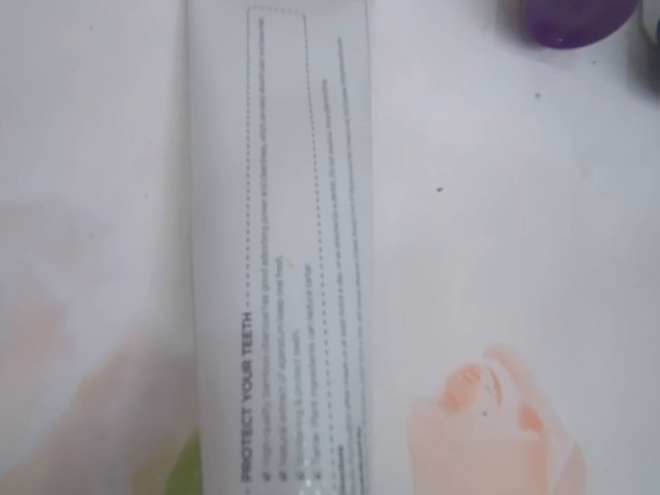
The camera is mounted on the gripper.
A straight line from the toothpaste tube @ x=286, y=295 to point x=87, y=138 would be 5.6cm long.
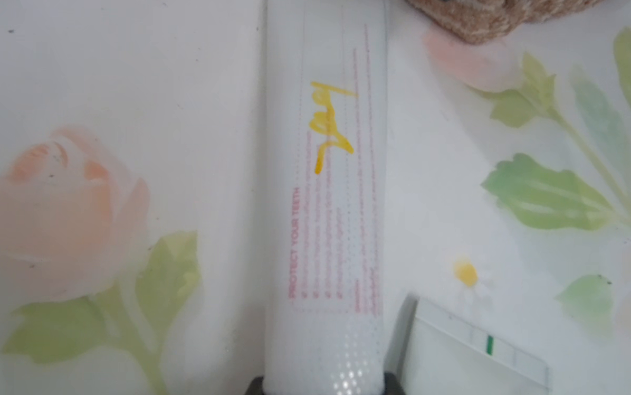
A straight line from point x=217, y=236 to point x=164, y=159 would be 2.9cm long.
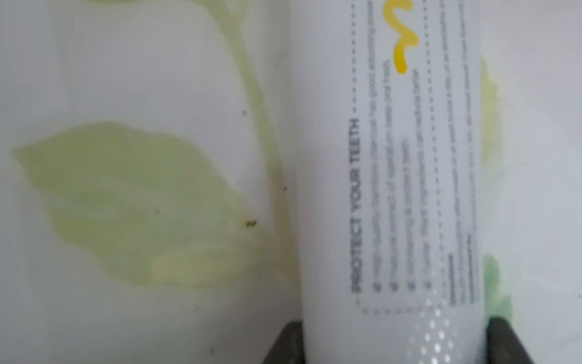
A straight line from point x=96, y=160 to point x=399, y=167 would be 5.8cm long.
